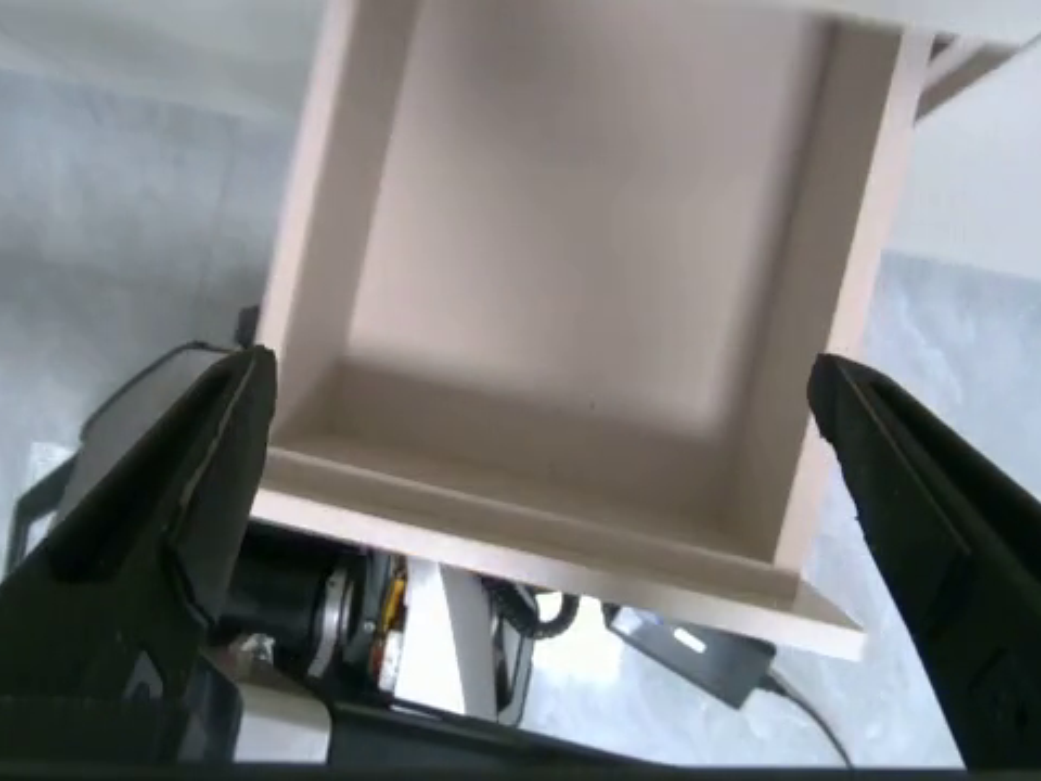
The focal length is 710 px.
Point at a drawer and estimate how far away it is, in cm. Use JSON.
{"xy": [597, 172], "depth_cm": 57.8}
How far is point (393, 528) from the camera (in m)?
0.400
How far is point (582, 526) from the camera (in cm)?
43.2
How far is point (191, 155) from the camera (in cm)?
94.6
